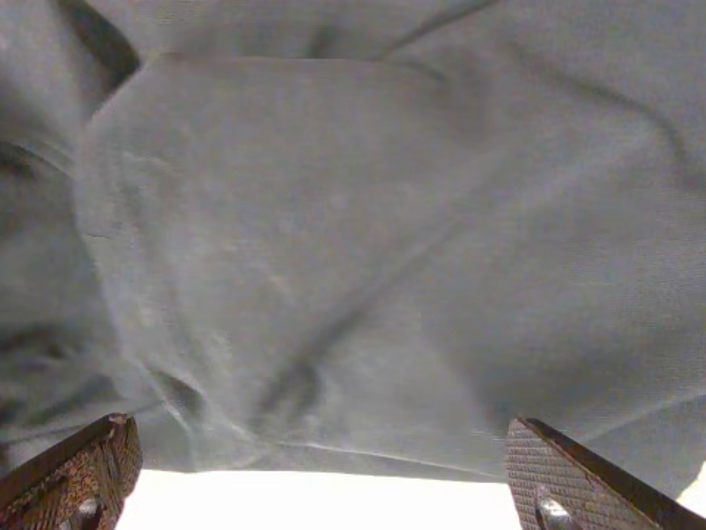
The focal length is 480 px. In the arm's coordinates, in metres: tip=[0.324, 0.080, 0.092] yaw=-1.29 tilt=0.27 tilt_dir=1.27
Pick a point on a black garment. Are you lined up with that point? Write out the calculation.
Black garment: at (328, 228)
Going straight down, the gripper lands at: (380, 284)
Gap right in the image ≈ -0.021 m
Gap up in the image ≈ 0.022 m
Image right, in the arm's axes = (cos(yaw), sin(yaw)) = (cos(-1.29), sin(-1.29)) = (0.277, -0.961)
Image up, in the arm's axes = (-sin(yaw), cos(yaw)) = (0.961, 0.277)
Move = gap right × image right + gap up × image up = -0.021 × (0.277, -0.961) + 0.022 × (0.961, 0.277) = (0.015, 0.026) m
New position = tip + move = (0.324, 0.080) + (0.015, 0.026) = (0.339, 0.106) m
Length of the move = √(0.015² + 0.026²) = 0.030 m
Lined up (within 0.02 m)? 0.030 ≥ 0.02, so no
